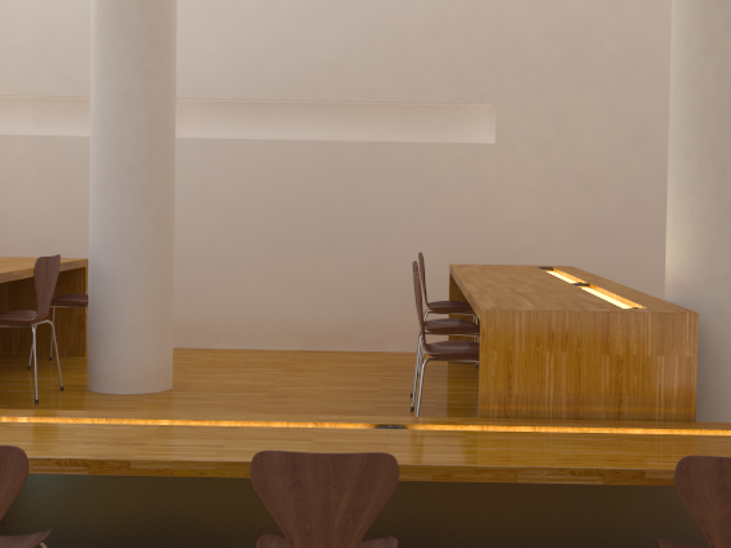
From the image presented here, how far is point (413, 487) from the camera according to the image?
4.12 m

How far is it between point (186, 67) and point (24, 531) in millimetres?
4230

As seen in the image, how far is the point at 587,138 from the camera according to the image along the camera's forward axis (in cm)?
770

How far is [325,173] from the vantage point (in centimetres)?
777

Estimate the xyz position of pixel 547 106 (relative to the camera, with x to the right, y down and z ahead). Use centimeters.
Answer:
(119, -110, 769)

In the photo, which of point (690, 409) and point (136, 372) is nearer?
point (690, 409)

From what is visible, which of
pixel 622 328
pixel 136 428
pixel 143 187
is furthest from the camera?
pixel 143 187

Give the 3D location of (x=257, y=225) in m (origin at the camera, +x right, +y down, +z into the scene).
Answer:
(-0.71, -0.32, 7.81)

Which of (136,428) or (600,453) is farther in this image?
(136,428)

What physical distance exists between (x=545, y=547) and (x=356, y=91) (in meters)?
4.26

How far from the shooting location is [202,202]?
25.6 ft

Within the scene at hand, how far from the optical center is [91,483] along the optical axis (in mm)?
4161

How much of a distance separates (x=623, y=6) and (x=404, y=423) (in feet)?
14.9

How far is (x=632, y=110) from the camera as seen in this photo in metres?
7.68

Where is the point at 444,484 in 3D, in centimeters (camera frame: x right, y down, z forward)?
(27, 73, 412)

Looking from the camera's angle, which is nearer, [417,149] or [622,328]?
[622,328]

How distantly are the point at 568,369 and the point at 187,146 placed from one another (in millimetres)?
4278

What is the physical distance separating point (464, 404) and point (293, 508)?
2.76 m

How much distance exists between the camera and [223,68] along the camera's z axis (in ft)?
25.4

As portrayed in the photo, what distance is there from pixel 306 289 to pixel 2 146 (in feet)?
7.24

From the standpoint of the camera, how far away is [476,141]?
26.0ft

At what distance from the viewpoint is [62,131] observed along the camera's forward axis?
26.4 feet

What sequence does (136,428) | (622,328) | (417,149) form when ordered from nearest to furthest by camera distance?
(136,428) < (622,328) < (417,149)
